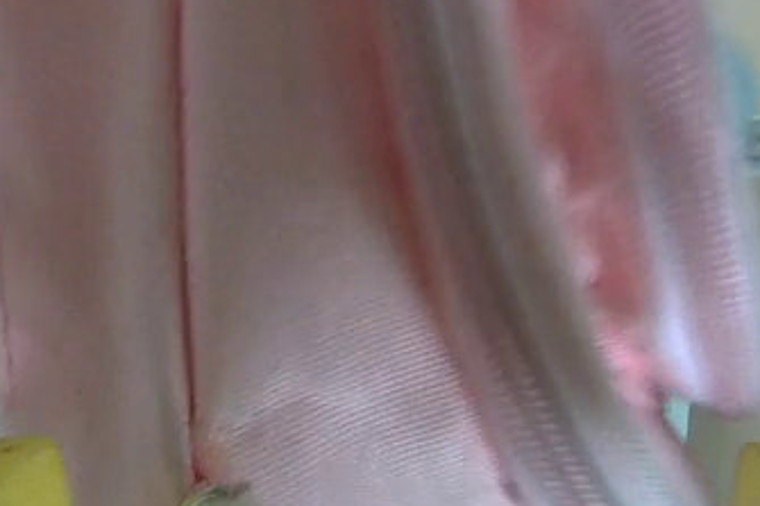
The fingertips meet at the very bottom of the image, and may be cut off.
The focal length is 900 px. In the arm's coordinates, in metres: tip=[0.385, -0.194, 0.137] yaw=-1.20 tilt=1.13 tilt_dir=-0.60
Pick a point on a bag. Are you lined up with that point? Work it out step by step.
Bag: pixel (271, 141)
Going straight down, the gripper lands at: (110, 436)
Offset right in the image ≈ 0.005 m
Offset up in the image ≈ 0.038 m
Image right, in the arm's axes = (cos(yaw), sin(yaw)) = (cos(-1.20), sin(-1.20)) = (0.362, -0.932)
Image up, in the arm's axes = (-sin(yaw), cos(yaw)) = (0.932, 0.362)
Move = offset right × image right + offset up × image up = 0.005 × (0.362, -0.932) + 0.038 × (0.932, 0.362) = (0.037, 0.009) m
Target = tip + move = (0.385, -0.194) + (0.037, 0.009) = (0.422, -0.185) m
Length of the move = √(0.037² + 0.009²) = 0.038 m
Lined up (within 0.02 m)? 0.038 ≥ 0.02, so no
